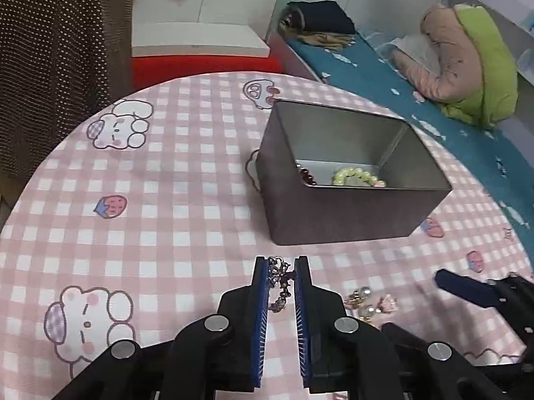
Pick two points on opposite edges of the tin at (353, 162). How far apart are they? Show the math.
True size ≈ 11.8 cm
Edge pixels: (350, 109), (358, 241)
Size in pixels = sqrt((358 - 350)^2 + (241 - 109)^2) = 132 px
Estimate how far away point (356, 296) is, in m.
0.213
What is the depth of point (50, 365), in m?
0.118
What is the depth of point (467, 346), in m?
0.207
